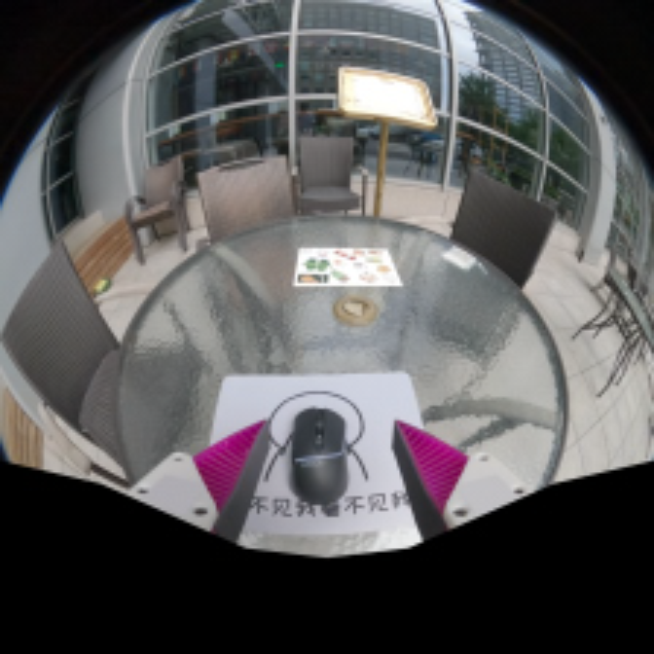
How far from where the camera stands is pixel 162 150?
208.8 cm

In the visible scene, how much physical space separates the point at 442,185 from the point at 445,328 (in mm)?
2935

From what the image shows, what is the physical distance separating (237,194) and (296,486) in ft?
4.382

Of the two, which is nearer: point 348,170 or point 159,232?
point 348,170

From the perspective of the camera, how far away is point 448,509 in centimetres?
6.2

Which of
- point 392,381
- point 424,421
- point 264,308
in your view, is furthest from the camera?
point 264,308

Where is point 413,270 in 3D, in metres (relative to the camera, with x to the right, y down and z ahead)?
(0.191, -0.125, 0.540)

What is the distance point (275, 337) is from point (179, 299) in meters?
0.253

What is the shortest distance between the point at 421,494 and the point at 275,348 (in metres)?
0.322

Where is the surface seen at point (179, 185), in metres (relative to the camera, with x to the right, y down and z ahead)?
(-1.475, -1.404, 1.930)

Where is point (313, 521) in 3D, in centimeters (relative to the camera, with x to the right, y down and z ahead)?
(-1.4, 20.6, 21.1)

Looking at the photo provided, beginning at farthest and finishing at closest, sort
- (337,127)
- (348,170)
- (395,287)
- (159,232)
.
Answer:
(159,232), (337,127), (348,170), (395,287)

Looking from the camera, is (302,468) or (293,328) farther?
(293,328)

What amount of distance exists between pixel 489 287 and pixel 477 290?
1.82 inches

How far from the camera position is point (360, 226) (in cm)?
69.9

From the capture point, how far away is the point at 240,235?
0.669 m

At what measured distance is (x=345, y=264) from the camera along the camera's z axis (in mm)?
549

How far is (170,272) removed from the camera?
54.6 cm

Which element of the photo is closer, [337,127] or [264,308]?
[264,308]

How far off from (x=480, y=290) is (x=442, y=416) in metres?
0.339

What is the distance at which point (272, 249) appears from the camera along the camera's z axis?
1.966ft

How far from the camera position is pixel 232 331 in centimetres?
41.0

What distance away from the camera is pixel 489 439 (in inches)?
10.49
